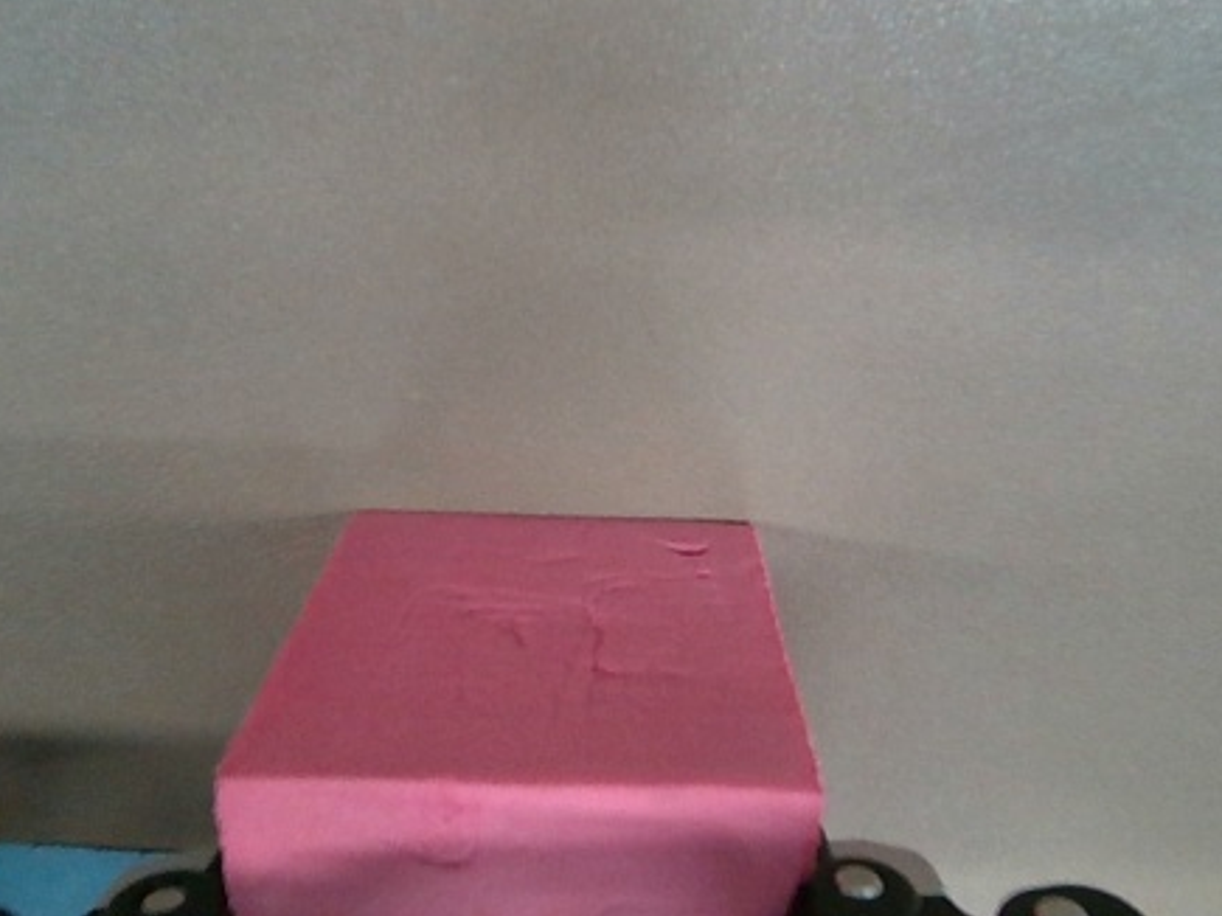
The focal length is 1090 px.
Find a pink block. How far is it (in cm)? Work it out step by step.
Location: (521, 793)
Edges: (217, 782), (818, 782)
Span in pixels = 818 − 217 = 601 px
Real span ≈ 5.8 cm
Distance from the camera = focal length × real span / span in pixels = 1090 × 5.8 / 601 = 10.5 cm
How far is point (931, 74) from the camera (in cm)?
13.7
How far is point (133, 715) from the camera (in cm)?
17.1
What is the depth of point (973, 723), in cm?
17.5
